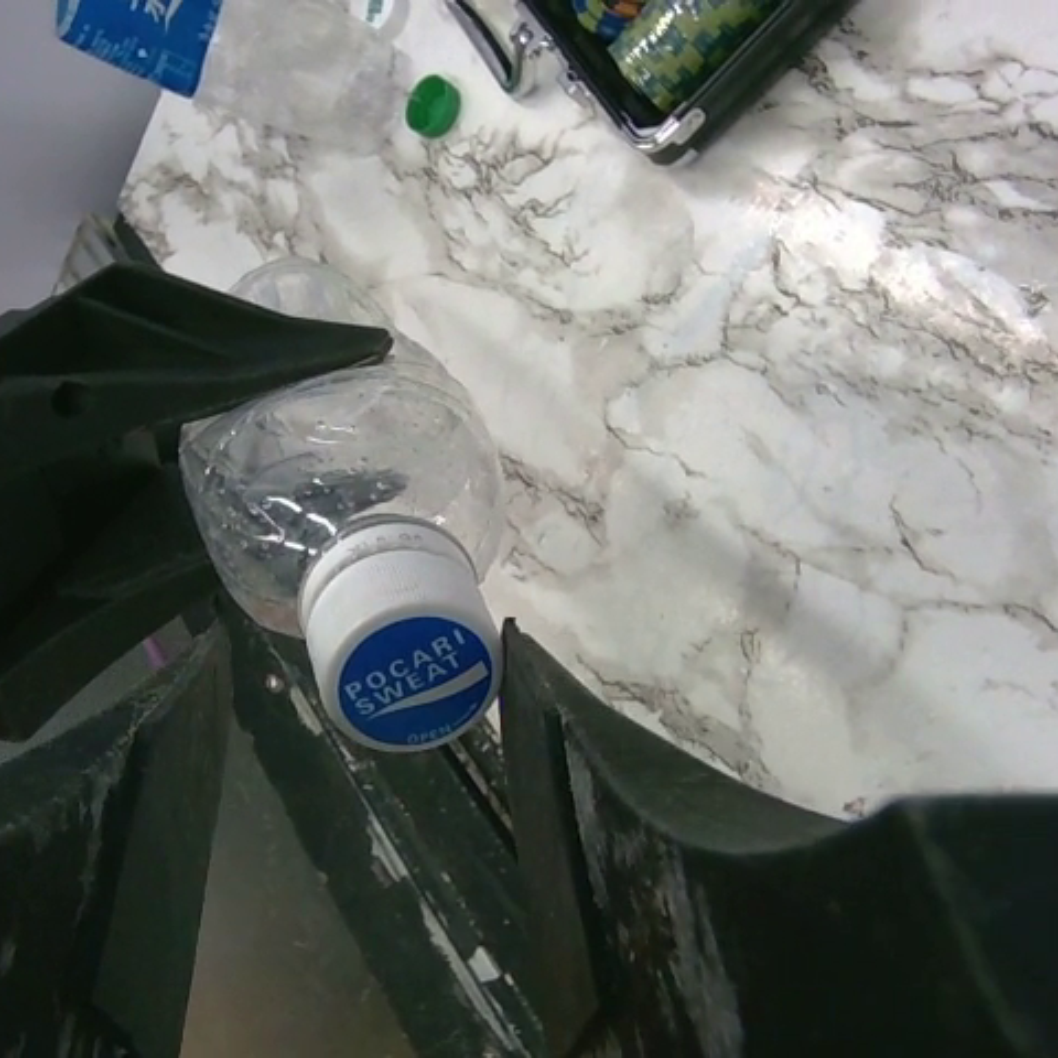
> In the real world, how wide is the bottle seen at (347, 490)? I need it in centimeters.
about 5.8 cm
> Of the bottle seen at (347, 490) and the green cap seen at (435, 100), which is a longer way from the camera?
the green cap
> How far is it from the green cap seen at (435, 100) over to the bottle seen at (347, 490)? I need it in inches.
about 14.8 in
